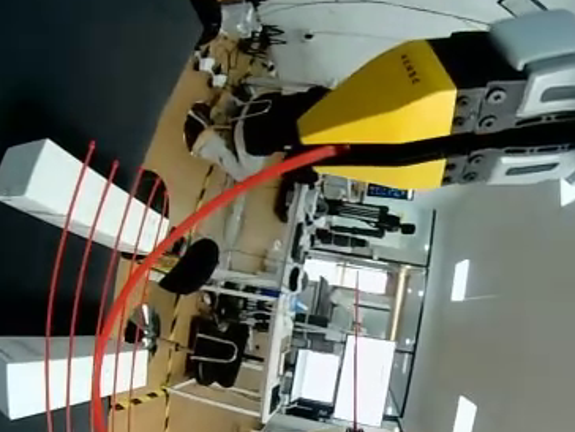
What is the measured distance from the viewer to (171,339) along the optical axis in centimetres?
206.9

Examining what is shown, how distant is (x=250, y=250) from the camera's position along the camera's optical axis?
3.520m

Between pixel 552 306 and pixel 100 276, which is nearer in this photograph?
pixel 100 276

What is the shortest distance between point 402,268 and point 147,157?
5.173 m

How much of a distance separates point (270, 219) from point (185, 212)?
1941 millimetres

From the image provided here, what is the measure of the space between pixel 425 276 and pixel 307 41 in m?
4.630

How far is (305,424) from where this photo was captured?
4.289 metres

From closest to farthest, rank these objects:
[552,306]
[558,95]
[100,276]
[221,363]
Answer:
[558,95], [100,276], [221,363], [552,306]

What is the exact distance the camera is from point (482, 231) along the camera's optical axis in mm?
3886

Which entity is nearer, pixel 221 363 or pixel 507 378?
pixel 221 363

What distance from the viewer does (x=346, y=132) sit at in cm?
9.7

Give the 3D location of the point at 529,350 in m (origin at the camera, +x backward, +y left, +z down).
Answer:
(-1.975, -1.921, 1.014)

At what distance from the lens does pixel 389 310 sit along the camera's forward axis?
572.9cm

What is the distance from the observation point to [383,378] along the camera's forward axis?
1.963 m

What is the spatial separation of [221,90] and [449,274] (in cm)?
475.1

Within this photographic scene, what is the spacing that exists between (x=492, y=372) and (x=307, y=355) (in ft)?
6.589

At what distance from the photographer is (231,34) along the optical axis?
1897 millimetres

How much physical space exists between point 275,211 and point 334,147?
13.436 ft

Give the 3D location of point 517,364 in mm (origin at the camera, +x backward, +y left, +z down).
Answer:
(-2109, -1927, 1204)

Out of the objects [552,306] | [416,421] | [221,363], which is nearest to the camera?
[221,363]

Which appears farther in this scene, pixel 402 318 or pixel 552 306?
pixel 402 318

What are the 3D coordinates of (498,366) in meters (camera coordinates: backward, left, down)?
(-2.479, -2.004, 1.394)

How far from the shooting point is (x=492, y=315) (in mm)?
2957
